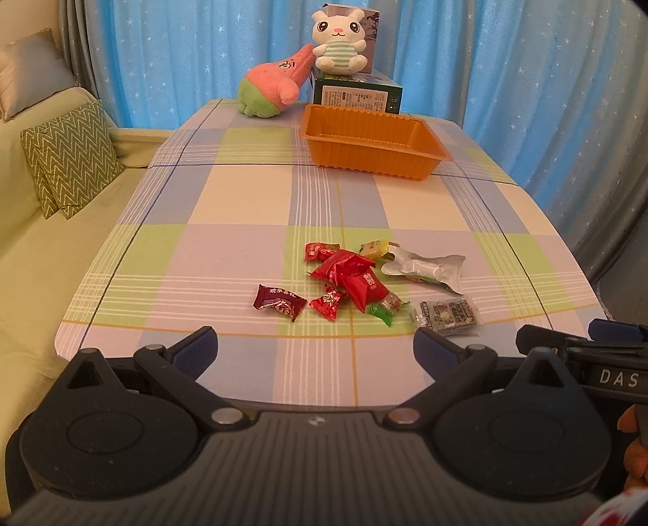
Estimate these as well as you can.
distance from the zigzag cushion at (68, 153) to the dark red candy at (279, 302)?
43.4 inches
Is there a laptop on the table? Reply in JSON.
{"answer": "no"}
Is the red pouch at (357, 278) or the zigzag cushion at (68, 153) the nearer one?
the red pouch
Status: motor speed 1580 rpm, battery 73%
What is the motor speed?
1580 rpm
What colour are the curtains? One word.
Blue
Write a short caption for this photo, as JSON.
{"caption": "Wrapped snacks on a checked tablecloth, with a tray and soft toys behind"}
